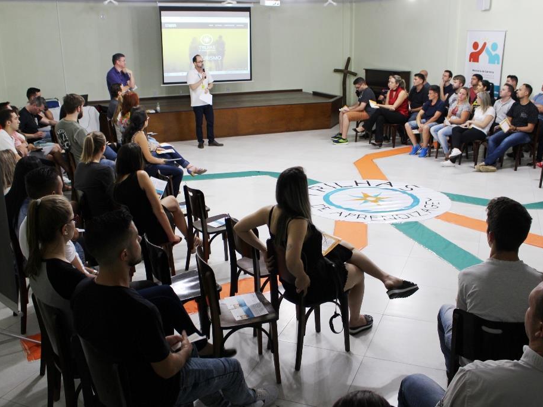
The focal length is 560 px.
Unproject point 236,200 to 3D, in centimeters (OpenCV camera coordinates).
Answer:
(-42, -4, 688)

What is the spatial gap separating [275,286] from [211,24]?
9.63 meters

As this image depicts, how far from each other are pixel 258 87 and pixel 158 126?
134 inches

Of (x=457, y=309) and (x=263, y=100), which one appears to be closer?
(x=457, y=309)

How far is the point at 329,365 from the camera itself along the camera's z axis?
344cm

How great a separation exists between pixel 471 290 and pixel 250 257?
1679 mm

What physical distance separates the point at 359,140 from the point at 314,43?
3.98 meters

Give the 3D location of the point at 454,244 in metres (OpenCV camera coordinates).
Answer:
(1.77, 0.39, 5.45)

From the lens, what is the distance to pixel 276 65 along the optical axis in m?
13.3

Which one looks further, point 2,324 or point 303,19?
point 303,19

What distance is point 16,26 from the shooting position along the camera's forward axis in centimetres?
1101

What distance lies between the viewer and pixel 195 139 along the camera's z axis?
36.2 feet

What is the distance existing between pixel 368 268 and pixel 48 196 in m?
2.01

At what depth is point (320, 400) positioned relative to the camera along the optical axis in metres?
3.10

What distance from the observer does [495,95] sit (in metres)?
9.77

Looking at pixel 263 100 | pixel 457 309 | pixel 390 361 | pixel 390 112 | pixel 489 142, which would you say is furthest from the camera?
pixel 263 100

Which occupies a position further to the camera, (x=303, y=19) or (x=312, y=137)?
(x=303, y=19)

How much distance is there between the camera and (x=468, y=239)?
5571mm

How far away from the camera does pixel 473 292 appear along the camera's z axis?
2631 mm

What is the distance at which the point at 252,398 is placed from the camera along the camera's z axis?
289cm

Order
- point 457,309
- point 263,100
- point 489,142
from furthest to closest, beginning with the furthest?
point 263,100, point 489,142, point 457,309

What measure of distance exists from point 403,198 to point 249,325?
421 centimetres

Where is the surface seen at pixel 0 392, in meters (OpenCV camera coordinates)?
(-1.57, 1.10, 3.27)
